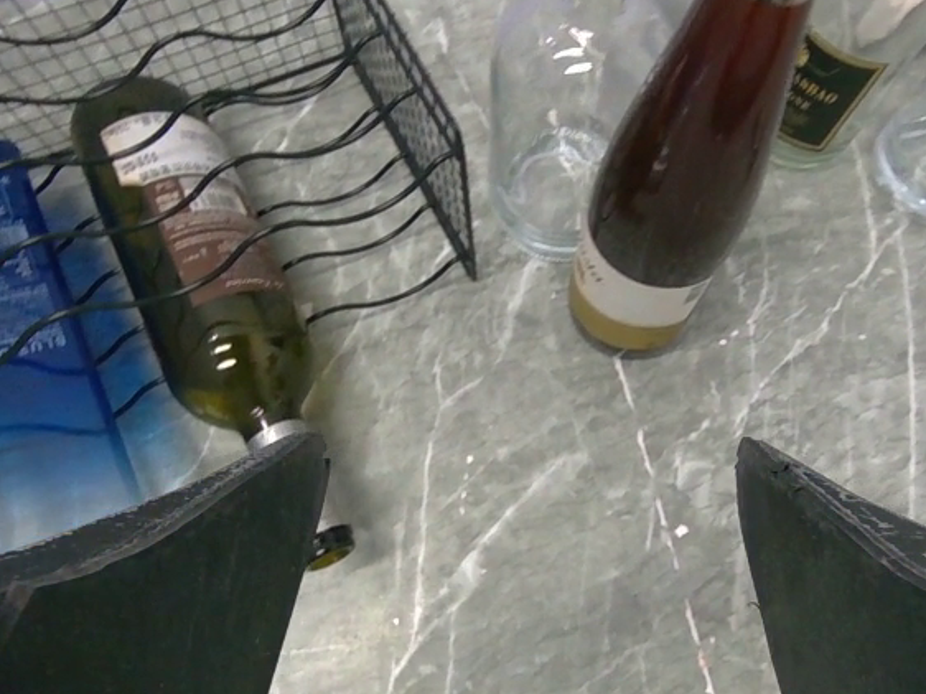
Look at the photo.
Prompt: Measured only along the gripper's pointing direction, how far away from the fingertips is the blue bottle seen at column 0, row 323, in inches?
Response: around 5.7 inches

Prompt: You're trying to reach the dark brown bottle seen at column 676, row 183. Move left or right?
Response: right

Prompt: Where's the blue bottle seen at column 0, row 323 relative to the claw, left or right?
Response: left

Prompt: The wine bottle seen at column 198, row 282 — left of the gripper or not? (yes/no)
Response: yes

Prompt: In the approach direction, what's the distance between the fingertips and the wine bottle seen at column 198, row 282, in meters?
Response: around 0.161 meters

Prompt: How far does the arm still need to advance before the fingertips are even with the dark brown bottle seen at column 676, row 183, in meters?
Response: around 0.152 meters

